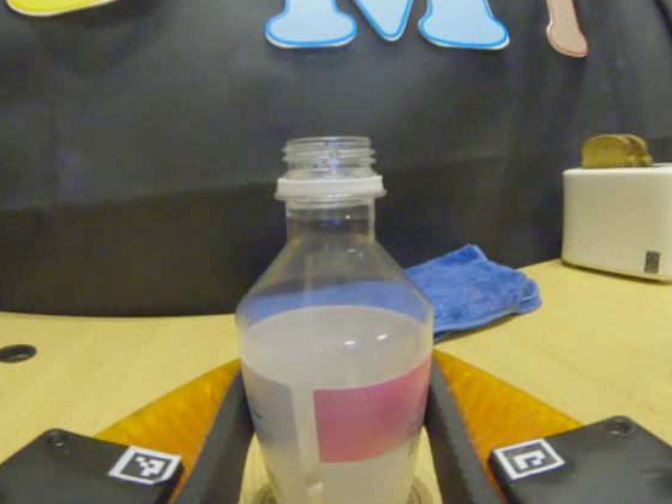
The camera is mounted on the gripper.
Depth of the surface at (346, 355) from the viewer? I need it in cm. Just the number.

10

Depth of the surface at (436, 95) from the viewer? I need it in cm. Just the number.

48

Depth of the surface at (613, 171) from the viewer? I need it in cm. Just the number.

43

Depth of the surface at (64, 385) from the viewer? I need it in cm. Just the number.

29

